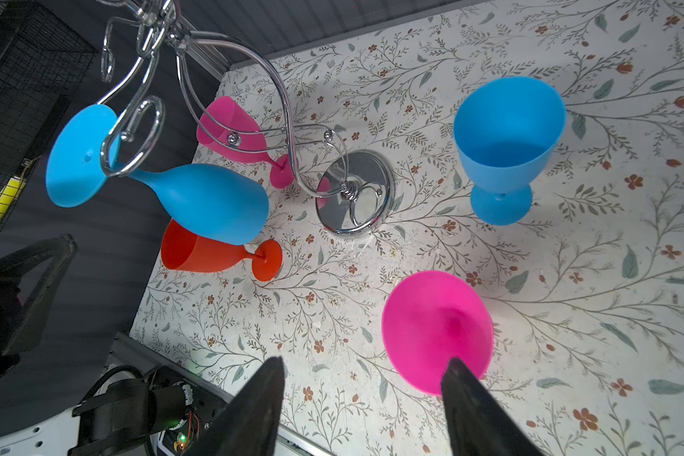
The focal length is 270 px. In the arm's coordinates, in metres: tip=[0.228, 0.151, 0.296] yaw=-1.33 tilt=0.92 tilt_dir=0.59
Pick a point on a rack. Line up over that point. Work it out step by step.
Rack: at (362, 175)
Going straight down, the gripper lands at: (459, 347)
Offset right in the picture ≈ -0.125 m
Offset up in the picture ≈ 0.250 m
Picture right, in the arm's axes = (cos(yaw), sin(yaw)) = (cos(-1.33), sin(-1.33)) = (0.238, -0.971)
Picture up, in the arm's axes = (-sin(yaw), cos(yaw)) = (0.971, 0.238)
Move = offset right · picture right + offset up · picture up = -0.125 · (0.238, -0.971) + 0.250 · (0.971, 0.238) = (0.213, 0.181) m
Target = tip + move = (0.228, 0.151) + (0.213, 0.181) = (0.441, 0.332) m
Length of the move = √(0.213² + 0.181²) = 0.280 m
Already lined up (within 0.02 m)? 0.280 ≥ 0.02, so no
